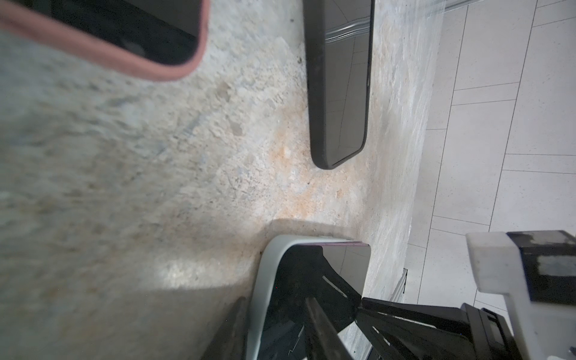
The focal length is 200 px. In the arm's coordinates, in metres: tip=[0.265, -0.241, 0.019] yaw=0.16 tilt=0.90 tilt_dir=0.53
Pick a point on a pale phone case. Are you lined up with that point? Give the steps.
Pale phone case: at (264, 274)
Where the gripper would land if it went straight down: (272, 306)
Offset right in the picture ≈ 0.000 m
Offset up in the picture ≈ 0.014 m
Picture right, in the arm's axes = (cos(yaw), sin(yaw)) = (cos(0.16), sin(0.16)) = (0.987, 0.159)
Picture up, in the arm's axes = (-sin(yaw), cos(yaw)) = (-0.159, 0.987)
Move = offset right * picture right + offset up * picture up = 0.000 * (0.987, 0.159) + 0.014 * (-0.159, 0.987) = (-0.002, 0.014) m
Goal = tip + move = (0.265, -0.241) + (-0.002, 0.014) = (0.263, -0.227) m
Distance to move = sqrt((-0.002)^2 + 0.014^2) = 0.014 m
Lined up (within 0.02 m)? 0.014 < 0.02, so yes
